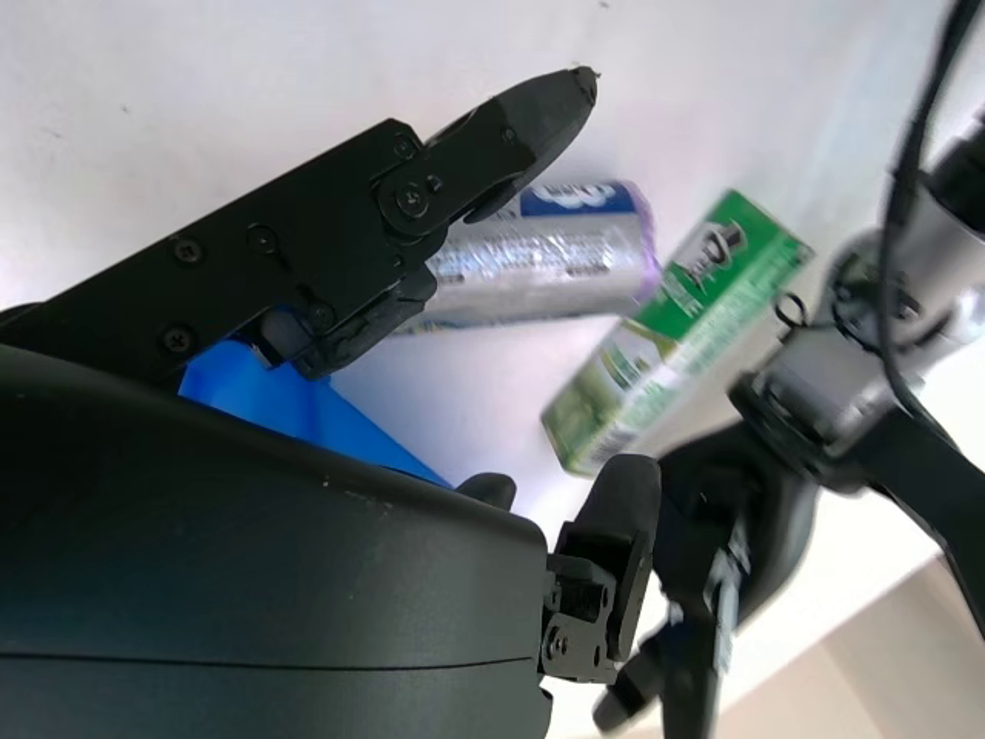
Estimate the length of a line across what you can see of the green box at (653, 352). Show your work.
Actual span ≈ 14.4 cm
Opposite edges: (559, 459), (772, 220)
Apparent span = sqrt((772 - 559)^2 + (459 - 220)^2) = 320 px
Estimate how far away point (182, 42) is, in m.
0.170
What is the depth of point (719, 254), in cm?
24.0
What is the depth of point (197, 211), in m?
0.201
